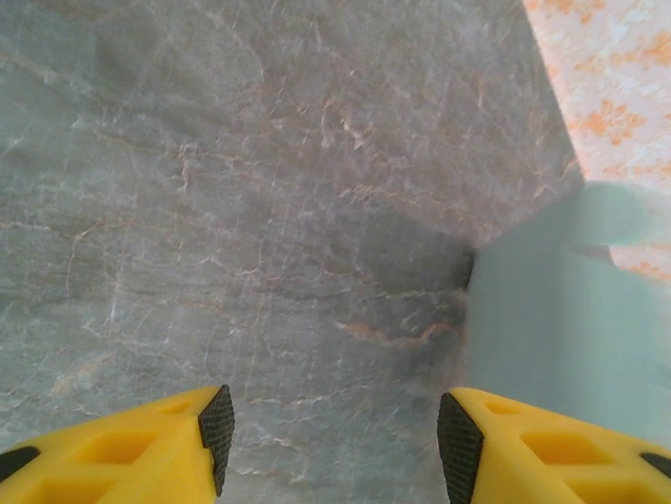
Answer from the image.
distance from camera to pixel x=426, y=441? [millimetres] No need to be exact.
353 millimeters
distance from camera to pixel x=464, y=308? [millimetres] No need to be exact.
361 millimeters
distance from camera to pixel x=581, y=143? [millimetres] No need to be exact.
451 millimeters
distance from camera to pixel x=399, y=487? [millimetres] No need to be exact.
339 millimeters
